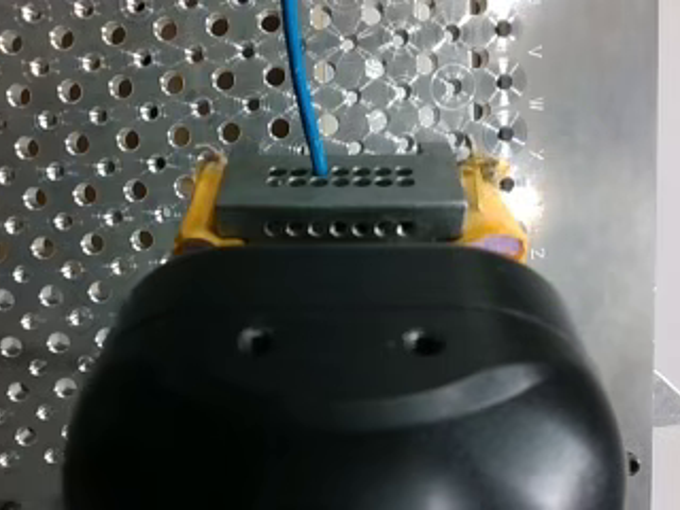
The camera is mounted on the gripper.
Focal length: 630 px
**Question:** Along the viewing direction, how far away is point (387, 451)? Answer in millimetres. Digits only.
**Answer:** 67

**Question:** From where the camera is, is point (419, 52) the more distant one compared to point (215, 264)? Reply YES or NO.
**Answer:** YES

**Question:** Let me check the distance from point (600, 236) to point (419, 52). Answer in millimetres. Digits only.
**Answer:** 106

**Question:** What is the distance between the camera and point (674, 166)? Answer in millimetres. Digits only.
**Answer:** 280

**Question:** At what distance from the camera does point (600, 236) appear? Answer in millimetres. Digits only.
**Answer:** 269

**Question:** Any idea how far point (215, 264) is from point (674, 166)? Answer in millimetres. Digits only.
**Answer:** 252

